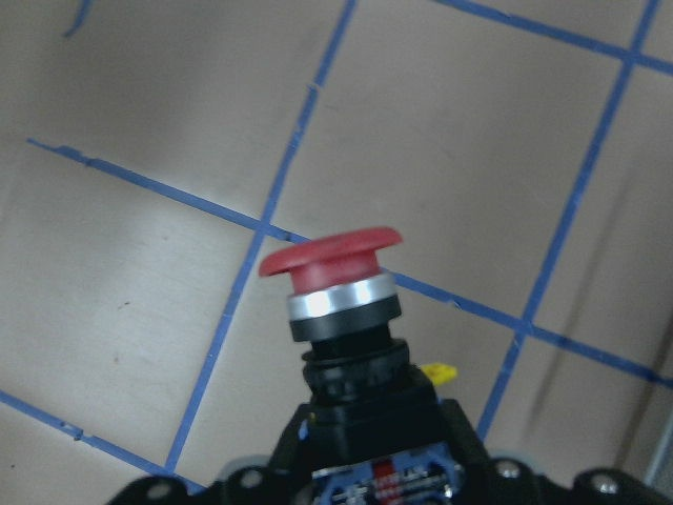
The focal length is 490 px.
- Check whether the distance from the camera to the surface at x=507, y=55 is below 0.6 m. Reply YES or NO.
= YES
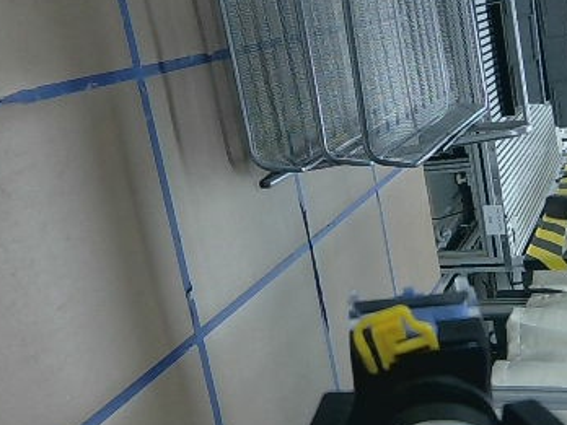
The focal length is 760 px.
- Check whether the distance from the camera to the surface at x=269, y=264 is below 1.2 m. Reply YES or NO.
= YES
